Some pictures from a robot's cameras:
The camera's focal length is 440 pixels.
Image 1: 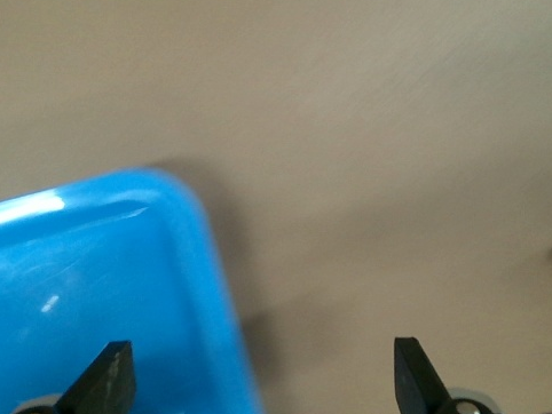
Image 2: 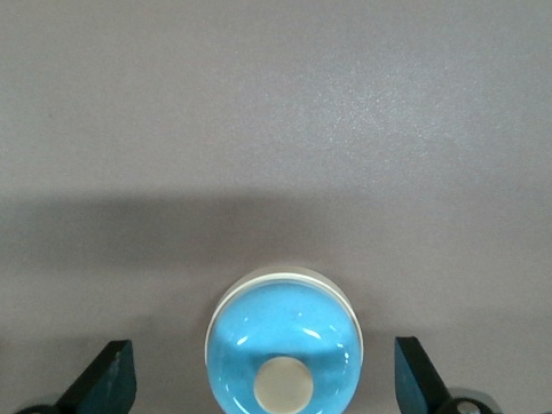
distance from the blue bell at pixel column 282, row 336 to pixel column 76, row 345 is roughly 9.5cm
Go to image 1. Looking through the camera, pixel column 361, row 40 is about 24.8cm away.
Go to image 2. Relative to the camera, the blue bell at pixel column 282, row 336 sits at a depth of 14.6cm.
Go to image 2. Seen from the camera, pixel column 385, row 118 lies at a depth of 17.8cm.
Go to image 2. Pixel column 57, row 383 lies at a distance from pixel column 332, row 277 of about 12.2cm.
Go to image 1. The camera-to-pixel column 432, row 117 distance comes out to 25.5cm.
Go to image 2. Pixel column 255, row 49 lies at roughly 17.7cm from the camera.
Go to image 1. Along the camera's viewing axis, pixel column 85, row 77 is 24.5cm out.
